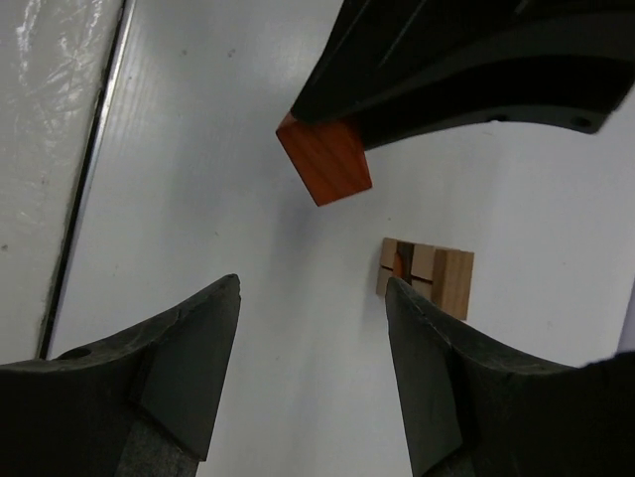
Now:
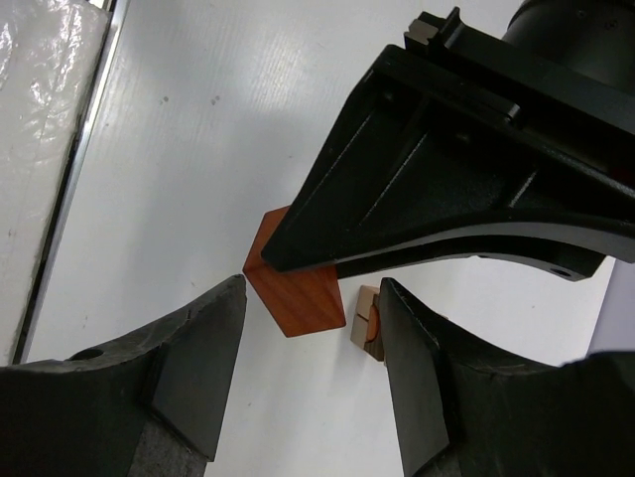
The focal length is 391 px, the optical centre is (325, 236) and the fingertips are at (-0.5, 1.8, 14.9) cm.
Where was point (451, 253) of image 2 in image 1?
[469, 113]
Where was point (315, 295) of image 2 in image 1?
[341, 153]
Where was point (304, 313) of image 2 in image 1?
[333, 176]
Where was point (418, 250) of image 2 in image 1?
[435, 104]
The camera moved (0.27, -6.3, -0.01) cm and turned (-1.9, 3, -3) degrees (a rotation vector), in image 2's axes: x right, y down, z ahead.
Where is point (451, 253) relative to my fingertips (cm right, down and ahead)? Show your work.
Same point in image 1: (469, 113)
Lens distortion: small
Without the rotation = (469, 113) rotated by (1.9, -3, 3) degrees = (454, 108)
Parallax in y = 108 - 253 = -145 px
Pixels from centre = 108 - 236 = -128 px
Depth = (focal length · move down - pixels from centre · move ahead) / parallax = (391 · (-6.3) - (-128) · (-0.01)) / (-145) = (-2463.3 - 1.28) / (-145) = -2464.58 / (-145) = 17.0 cm
Right of the camera = (x - centre x) · depth / focal length = (451 - 325) · 17.0 / 391 = 5.5 cm
Down from the camera = (y - centre y) · depth / focal length = (253 - 236) · 17.0 / 391 = 0.7 cm
From the fingertips = (right, down, depth) - fingertips = (5.5, 0.7, 17.0) - (-0.5, 1.8, 14.9) = (6.0, -1.1, 2.1) cm
If I closed now, would that point be between the fingertips? no
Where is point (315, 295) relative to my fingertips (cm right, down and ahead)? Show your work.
Same point in image 1: (341, 153)
Lens distortion: small
Without the rotation = (341, 153) rotated by (1.9, -3, 3) degrees = (325, 140)
Parallax in y = 140 - 295 = -155 px
Pixels from centre = 140 - 236 = -96 px
Depth = (focal length · move down - pixels from centre · move ahead) / parallax = (391 · (-6.3) - (-96) · (-0.01)) / (-155) = (-2463.3 - 0.96) / (-155) = -2464.26 / (-155) = 15.9 cm
Right of the camera = (x - centre x) · depth / focal length = (315 - 325) · 15.9 / 391 = -0.4 cm
Down from the camera = (y - centre y) · depth / focal length = (295 - 236) · 15.9 / 391 = 2.4 cm
From the fingertips = (right, down, depth) - fingertips = (-0.4, 2.4, 15.9) - (-0.5, 1.8, 14.9) = (0.1, 0.6, 1.0) cm
If I closed now, would that point be between the fingertips? maybe
